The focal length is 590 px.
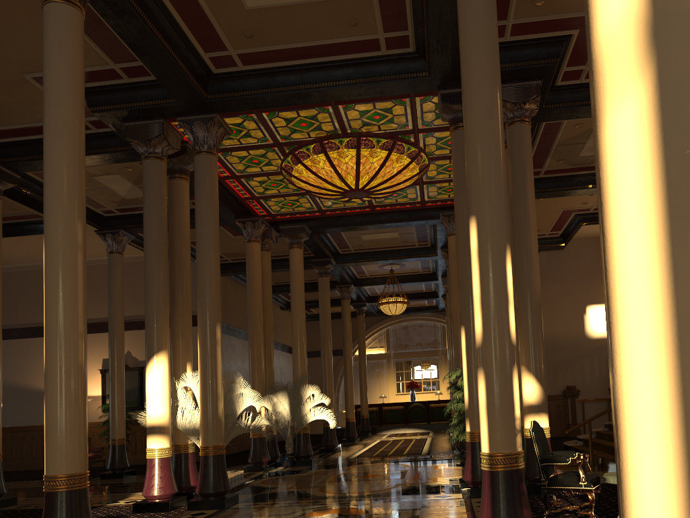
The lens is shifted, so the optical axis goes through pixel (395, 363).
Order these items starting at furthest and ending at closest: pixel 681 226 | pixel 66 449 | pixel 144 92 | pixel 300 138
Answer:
1. pixel 300 138
2. pixel 144 92
3. pixel 66 449
4. pixel 681 226

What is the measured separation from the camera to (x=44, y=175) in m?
5.44

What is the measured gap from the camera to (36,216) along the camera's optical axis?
1371cm

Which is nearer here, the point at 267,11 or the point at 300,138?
the point at 267,11

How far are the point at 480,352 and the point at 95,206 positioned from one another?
38.3 feet

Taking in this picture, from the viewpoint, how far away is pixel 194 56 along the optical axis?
7.82 metres

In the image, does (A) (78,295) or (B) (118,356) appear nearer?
(A) (78,295)

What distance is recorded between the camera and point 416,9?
7.16 meters

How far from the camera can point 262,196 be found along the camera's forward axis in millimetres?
13157

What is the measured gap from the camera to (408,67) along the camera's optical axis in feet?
26.9

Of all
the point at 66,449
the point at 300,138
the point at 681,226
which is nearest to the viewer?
the point at 681,226

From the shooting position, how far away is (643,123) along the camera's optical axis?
37.7 inches

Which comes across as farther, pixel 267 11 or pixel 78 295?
pixel 267 11

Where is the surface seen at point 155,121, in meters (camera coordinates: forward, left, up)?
(8.86, 3.61, 3.66)

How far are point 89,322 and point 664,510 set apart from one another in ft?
63.9

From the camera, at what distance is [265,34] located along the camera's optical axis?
7.52 metres

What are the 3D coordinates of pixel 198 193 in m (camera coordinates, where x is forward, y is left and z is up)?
(8.89, 2.96, 2.58)

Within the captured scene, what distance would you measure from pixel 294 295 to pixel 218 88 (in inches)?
253

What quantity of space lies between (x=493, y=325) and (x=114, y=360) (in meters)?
11.6

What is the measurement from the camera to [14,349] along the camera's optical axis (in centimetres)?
1796

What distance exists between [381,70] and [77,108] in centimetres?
424

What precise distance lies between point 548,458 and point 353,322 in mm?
24813

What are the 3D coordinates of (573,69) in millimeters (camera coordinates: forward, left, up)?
(8713, -2645, 4374)
